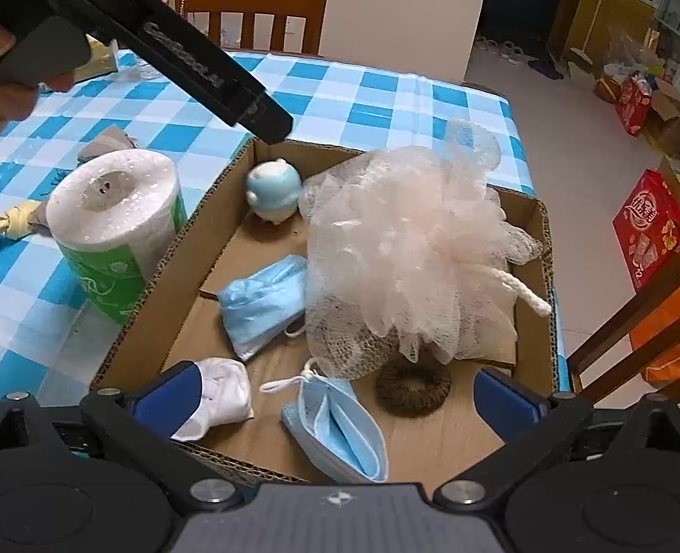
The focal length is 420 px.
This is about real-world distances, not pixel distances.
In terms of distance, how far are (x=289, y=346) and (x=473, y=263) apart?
0.456 ft

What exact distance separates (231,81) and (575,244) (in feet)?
5.66

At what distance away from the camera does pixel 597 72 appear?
9.199 feet

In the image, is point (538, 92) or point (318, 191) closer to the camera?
point (318, 191)

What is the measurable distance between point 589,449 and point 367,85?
1.973ft

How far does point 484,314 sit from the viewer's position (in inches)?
9.83

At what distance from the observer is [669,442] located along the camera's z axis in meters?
0.07

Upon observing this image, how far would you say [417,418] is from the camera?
271mm

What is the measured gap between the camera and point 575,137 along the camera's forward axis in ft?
6.99

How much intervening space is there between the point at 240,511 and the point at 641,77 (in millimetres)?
3430

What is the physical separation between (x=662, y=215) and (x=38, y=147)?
1.86m

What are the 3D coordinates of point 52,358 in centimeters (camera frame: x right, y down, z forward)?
(-23.2, 6.7, 28.1)

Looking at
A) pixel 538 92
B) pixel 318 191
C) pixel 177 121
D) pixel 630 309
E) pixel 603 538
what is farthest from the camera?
pixel 538 92

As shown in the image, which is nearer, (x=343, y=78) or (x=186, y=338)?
(x=186, y=338)

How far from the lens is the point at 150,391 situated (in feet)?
0.33

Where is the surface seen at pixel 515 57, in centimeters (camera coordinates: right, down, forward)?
(138.3, -171.6, 282.1)

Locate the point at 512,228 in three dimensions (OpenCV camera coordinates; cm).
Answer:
(10.1, -2.8, 23.4)

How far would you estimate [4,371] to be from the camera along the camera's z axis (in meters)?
0.27

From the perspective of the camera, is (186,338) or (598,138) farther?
(598,138)

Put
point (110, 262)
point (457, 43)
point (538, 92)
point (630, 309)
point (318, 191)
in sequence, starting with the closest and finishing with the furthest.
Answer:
point (110, 262) < point (318, 191) < point (630, 309) < point (457, 43) < point (538, 92)

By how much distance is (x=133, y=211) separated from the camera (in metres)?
0.25

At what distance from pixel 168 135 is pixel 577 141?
2350 mm

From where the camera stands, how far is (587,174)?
6.217 feet
